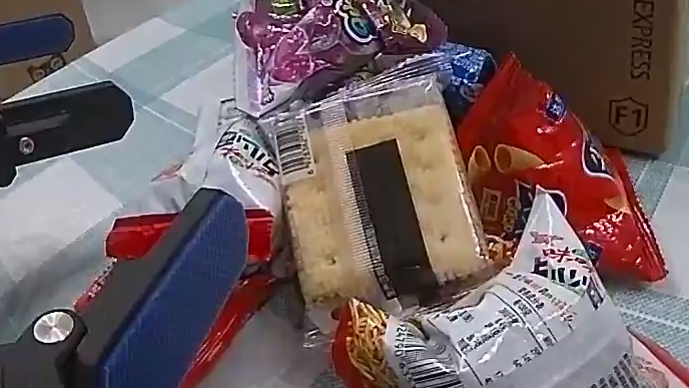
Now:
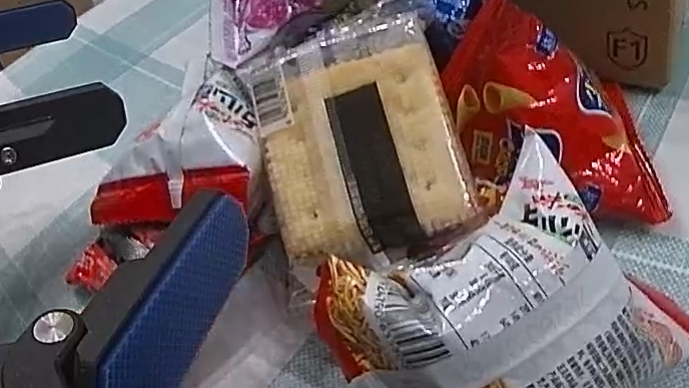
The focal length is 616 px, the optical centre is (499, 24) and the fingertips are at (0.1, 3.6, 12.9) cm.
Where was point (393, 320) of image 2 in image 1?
[411, 359]
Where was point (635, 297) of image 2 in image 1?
[634, 346]
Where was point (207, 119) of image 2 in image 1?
[231, 165]
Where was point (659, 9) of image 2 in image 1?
[660, 80]
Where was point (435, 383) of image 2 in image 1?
out of view
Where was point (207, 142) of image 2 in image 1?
[230, 187]
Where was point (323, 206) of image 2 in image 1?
[342, 253]
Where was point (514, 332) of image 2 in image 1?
[525, 372]
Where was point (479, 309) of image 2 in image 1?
[493, 350]
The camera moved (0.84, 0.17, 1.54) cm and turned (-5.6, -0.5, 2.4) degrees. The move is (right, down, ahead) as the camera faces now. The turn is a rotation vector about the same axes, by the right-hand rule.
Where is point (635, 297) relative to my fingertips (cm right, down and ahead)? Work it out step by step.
Same point in image 1: (634, 346)
Lens distortion: too large to triangulate
Depth ≈ 16.8 cm
Right of the camera ≈ 4.1 cm
Down from the camera ≈ 8.1 cm
Offset = (right, down, depth) − fingertips = (4.1, 8.1, 16.8) − (0.1, 3.6, 12.9) = (4.0, 4.5, 3.9) cm
Would closing now pinch that exact spot? no
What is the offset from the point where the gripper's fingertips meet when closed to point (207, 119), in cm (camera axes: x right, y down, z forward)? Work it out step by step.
Same point in image 1: (231, 165)
Lens distortion: too large to triangulate
Depth ≈ 21.5 cm
Right of the camera ≈ -11.2 cm
Down from the camera ≈ 3.6 cm
Offset = (right, down, depth) − fingertips = (-11.2, 3.6, 21.5) − (0.1, 3.6, 12.9) = (-11.3, 0.0, 8.6) cm
Would closing now pinch that exact spot? no
